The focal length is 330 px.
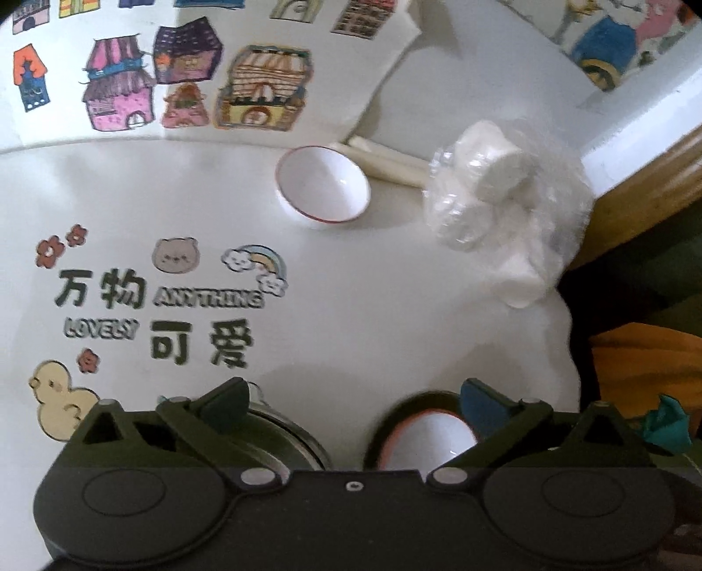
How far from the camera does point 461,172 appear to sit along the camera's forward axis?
0.29m

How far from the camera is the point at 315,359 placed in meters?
0.27

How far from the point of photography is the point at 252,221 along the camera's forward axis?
0.920 feet

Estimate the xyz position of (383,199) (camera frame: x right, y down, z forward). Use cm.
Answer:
(3.2, -11.4, 35.2)

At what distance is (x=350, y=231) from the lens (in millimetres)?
319

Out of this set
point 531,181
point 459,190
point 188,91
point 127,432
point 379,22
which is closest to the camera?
point 127,432

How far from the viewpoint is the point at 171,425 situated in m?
0.08

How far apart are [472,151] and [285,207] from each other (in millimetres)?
179

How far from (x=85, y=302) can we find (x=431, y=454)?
299 mm

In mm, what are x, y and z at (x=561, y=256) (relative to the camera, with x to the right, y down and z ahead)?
(222, -49, 299)

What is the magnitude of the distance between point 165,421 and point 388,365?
0.23 meters

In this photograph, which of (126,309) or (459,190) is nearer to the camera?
(126,309)

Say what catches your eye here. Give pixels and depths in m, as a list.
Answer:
- red-rimmed white bowl [434, 435]: 0.228 m
- empty metal plate [284, 432]: 0.204 m

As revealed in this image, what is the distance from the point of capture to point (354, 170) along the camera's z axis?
30.4 centimetres

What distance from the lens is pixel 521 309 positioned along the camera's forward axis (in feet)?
1.27

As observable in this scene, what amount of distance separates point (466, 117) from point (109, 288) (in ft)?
1.28

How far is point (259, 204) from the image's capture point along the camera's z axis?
0.29 metres

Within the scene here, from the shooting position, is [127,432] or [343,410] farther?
[343,410]
